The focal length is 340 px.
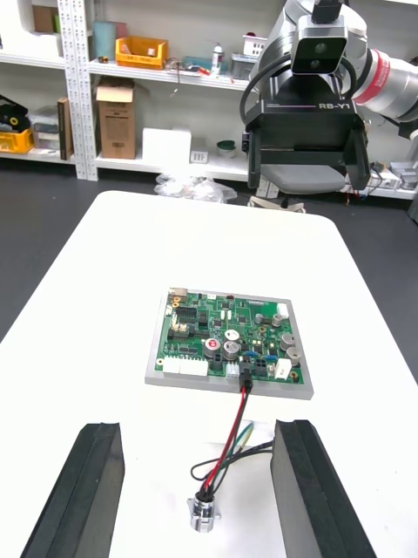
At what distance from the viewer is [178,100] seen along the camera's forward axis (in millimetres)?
2757

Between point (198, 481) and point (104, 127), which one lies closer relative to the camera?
point (198, 481)

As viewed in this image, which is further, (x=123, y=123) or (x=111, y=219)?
(x=123, y=123)

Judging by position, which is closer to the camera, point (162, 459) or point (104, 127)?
point (162, 459)

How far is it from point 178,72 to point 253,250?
1.886 m

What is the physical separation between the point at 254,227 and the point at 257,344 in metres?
0.595

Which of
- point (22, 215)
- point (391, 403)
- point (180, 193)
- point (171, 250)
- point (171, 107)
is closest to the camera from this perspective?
point (391, 403)

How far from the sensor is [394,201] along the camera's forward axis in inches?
121.52

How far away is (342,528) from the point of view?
0.261 feet

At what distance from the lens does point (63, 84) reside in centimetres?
265.0

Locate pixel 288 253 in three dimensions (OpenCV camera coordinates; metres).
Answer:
(0.217, -0.064, 0.900)

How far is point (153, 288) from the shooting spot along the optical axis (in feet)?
2.374

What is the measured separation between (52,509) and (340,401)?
0.560 m

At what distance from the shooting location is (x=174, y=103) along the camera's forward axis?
9.073 ft

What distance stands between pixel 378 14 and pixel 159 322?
3.118 m

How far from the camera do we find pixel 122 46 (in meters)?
2.176

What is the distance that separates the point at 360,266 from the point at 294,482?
7.495 feet

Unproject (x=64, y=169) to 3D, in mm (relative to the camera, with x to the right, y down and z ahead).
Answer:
(-1165, -888, 2789)

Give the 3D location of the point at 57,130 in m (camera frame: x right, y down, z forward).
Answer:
(-1.097, -1.093, 2.512)

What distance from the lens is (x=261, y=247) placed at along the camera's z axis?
0.907 meters

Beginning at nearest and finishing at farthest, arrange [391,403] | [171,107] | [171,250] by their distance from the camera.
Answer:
1. [391,403]
2. [171,250]
3. [171,107]

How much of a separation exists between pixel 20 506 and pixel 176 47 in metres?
2.979

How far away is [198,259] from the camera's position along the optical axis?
0.828 m
